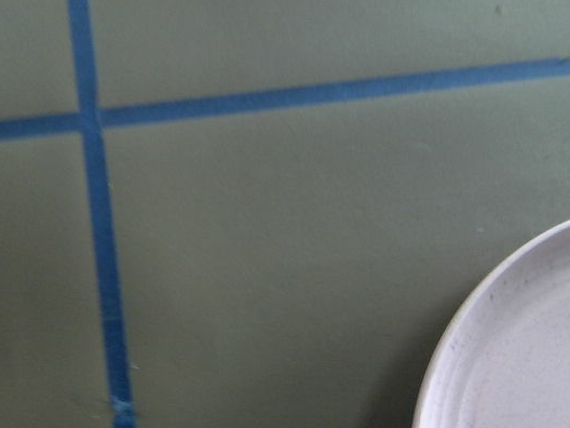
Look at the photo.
What's the as-the-crow-flies distance from the spot at pixel (420, 186) to the spot at pixel (357, 223) (centimeters)?
=> 3.6 centimeters.
Estimate the distance that separates the spot at pixel (1, 164) and the spot at pixel (31, 94). Answer in centimeters.
=> 3.6 centimeters.
If you measured straight from the spot at pixel (189, 16) to the spot at pixel (507, 317) with a ruler, what would you get (centimeters)?
=> 20.6 centimeters.
Quick sanity check: the spot at pixel (488, 157) more than 10 centimeters out from the camera?
=> Yes.
What's the distance to the spot at pixel (31, 94) from the camera position (centimeters)?
=> 23.5 centimeters.
